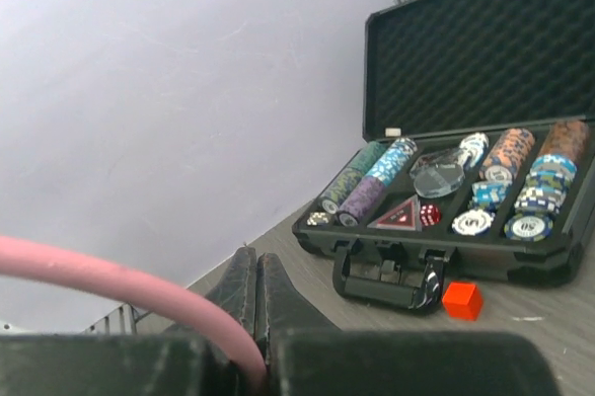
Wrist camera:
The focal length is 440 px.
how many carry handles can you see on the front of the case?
One
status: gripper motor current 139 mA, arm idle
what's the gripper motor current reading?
The gripper motor current is 139 mA.
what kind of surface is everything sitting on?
It's a greyish-brown surface that looks like wood.
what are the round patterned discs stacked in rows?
Poker chips
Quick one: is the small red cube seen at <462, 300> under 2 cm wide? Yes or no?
no
